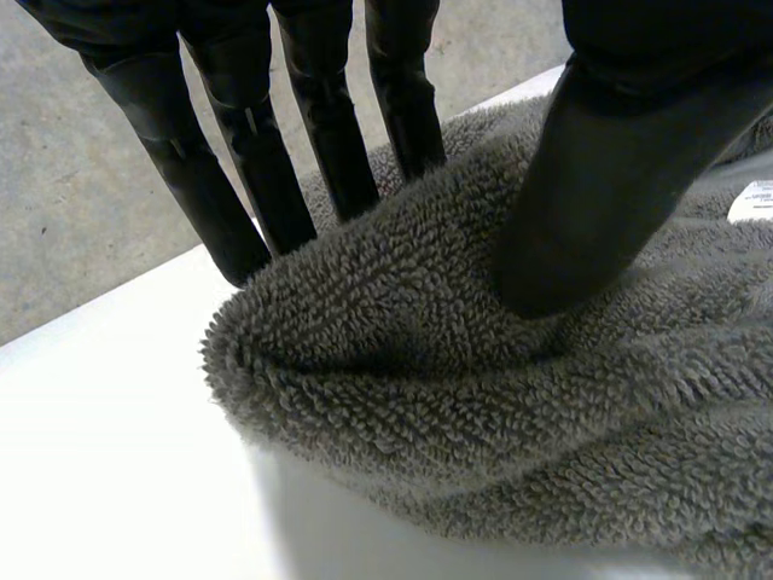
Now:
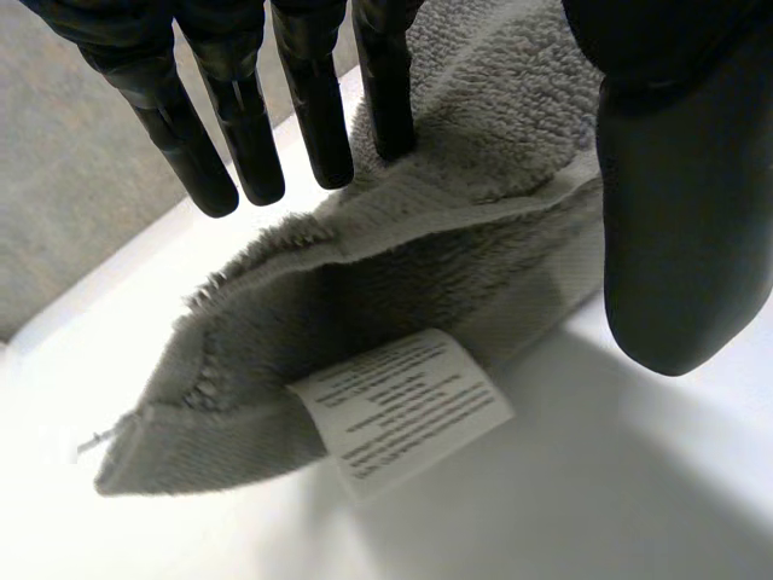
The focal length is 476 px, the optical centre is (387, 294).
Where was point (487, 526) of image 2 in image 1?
out of view
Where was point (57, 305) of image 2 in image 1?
out of view
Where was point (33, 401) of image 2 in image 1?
out of view
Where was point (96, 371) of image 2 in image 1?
out of view
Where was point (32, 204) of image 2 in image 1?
out of view
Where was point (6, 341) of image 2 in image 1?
out of view
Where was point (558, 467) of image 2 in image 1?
out of view
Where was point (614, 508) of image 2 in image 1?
out of view
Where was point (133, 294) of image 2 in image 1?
out of view
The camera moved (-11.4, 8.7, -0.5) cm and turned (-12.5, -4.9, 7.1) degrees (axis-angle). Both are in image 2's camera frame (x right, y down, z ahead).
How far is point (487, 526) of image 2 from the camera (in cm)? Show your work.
Same point in image 1: out of view, so can't triangulate
Depth by eye ~ 17.9 cm
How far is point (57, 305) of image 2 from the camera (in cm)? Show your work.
Same point in image 1: out of view, so can't triangulate
Depth by eye ~ 58.0 cm
